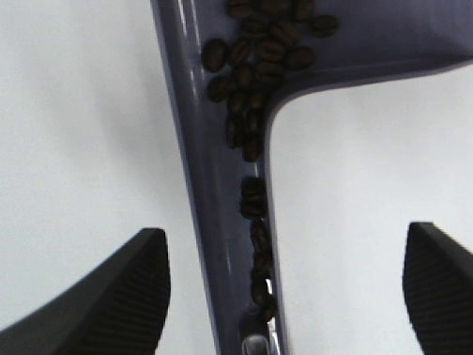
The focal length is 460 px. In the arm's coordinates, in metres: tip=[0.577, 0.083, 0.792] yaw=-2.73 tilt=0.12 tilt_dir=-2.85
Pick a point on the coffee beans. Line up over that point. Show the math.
Coffee beans: pixel (263, 35)
Spot straight below the gripper: (257, 132)
Offset right in the image ≈ 0.003 m
Offset up in the image ≈ 0.041 m
Image right, in the arm's axes = (cos(yaw), sin(yaw)) = (cos(-2.73), sin(-2.73)) = (-0.916, -0.400)
Image up, in the arm's axes = (-sin(yaw), cos(yaw)) = (0.400, -0.916)
Move = offset right × image right + offset up × image up = 0.003 × (-0.916, -0.400) + 0.041 × (0.400, -0.916) = (0.014, -0.039) m
New position = tip + move = (0.577, 0.083) + (0.014, -0.039) = (0.591, 0.044) m
Distance to move = √(0.014² + (-0.039)²) = 0.041 m
Lined up before moving (within 0.02 m)? 0.041 ≥ 0.02, so no
